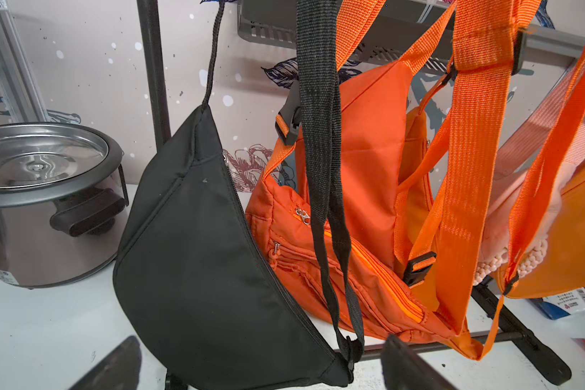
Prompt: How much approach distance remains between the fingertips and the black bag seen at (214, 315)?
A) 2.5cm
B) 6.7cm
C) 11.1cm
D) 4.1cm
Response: C

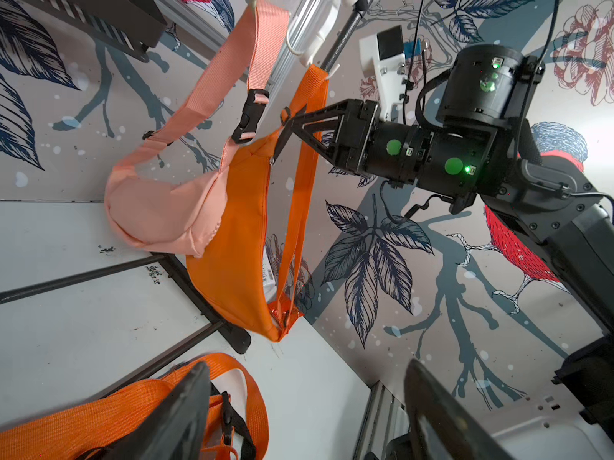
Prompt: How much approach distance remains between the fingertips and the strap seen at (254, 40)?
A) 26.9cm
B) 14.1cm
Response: A

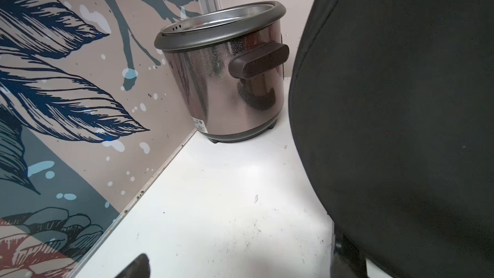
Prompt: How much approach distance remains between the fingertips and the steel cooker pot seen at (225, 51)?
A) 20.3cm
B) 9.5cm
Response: A

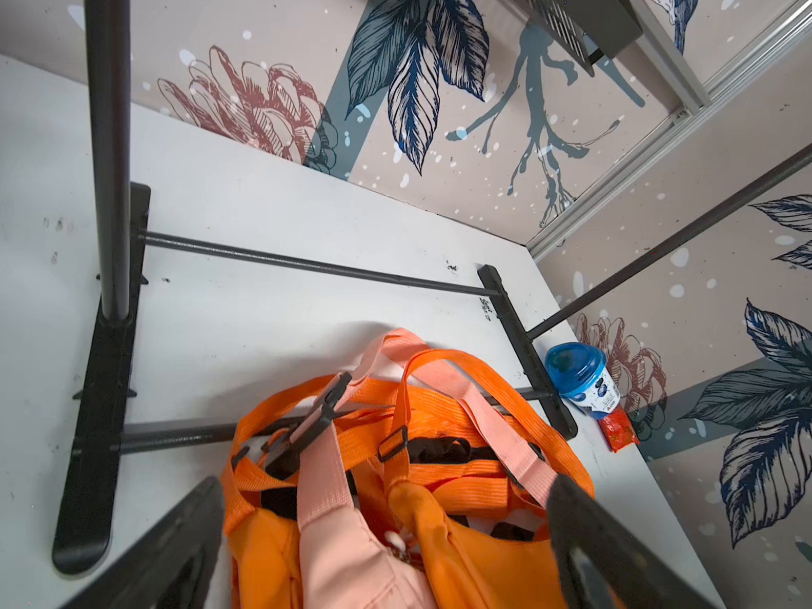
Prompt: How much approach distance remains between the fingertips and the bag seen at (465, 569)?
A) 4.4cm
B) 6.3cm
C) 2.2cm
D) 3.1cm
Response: B

